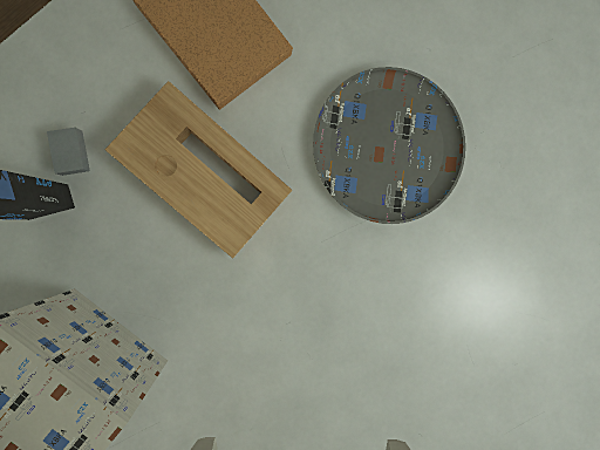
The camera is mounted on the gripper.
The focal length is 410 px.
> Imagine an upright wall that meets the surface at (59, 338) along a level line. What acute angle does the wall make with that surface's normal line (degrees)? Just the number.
90
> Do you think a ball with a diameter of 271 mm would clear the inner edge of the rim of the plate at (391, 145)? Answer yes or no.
no
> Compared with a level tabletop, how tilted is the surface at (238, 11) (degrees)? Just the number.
0
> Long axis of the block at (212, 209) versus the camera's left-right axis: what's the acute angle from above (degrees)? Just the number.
41
